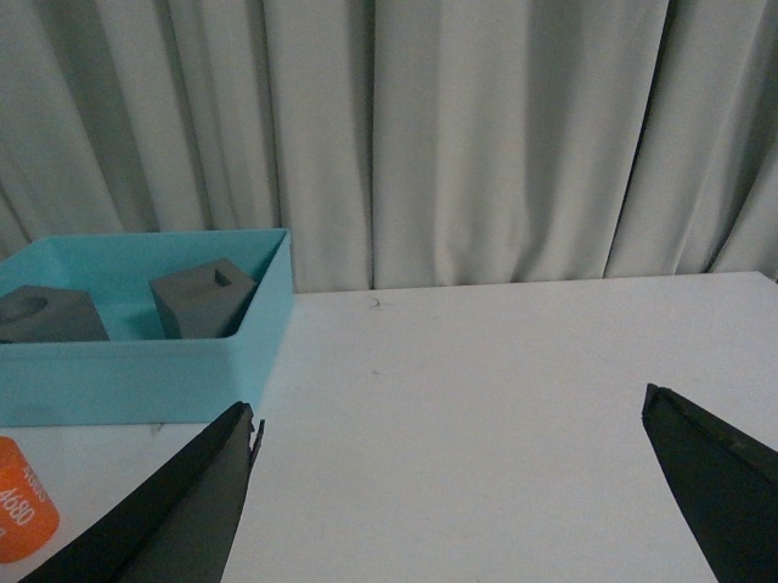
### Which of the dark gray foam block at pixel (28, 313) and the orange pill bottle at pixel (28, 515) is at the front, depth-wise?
orange pill bottle

